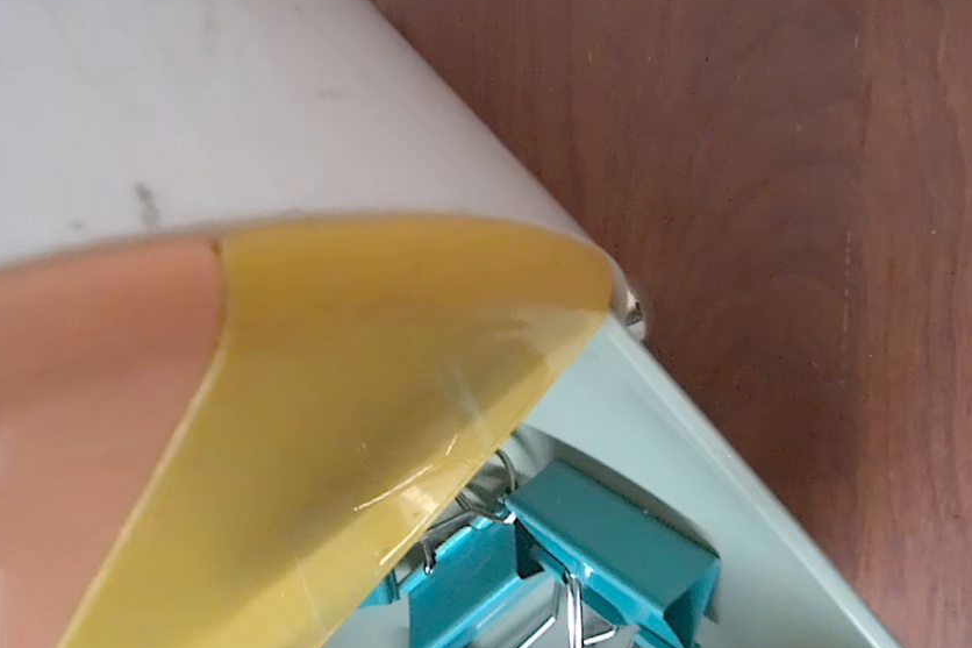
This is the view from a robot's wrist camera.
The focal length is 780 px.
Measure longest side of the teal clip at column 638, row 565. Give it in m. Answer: around 0.054 m
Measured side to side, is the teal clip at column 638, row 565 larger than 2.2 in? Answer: no
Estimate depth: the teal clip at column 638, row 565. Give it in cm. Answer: around 19.2 cm
